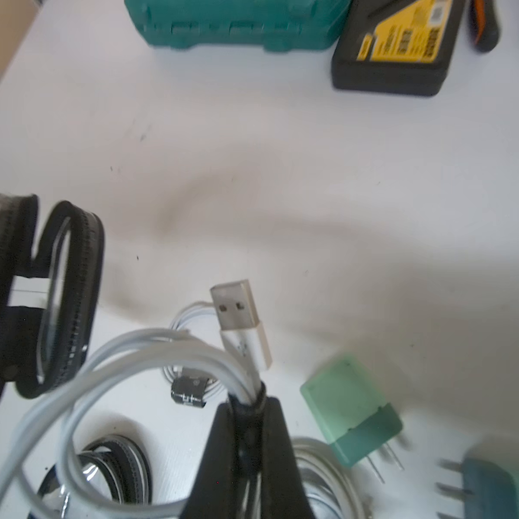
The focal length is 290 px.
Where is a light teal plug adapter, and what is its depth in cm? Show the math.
Pixel: (355, 417)
Edge pixels: (327, 442), (387, 401)
Size in pixels = √((387 - 327)² + (442 - 401)²) = 73 px
Actual size ≈ 3.9 cm
Distance = focal length · actual size / size in pixels = 290 · 3.9 / 73 = 15.5 cm
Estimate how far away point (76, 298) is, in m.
0.166
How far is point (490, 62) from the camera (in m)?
0.233
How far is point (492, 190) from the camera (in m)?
0.203
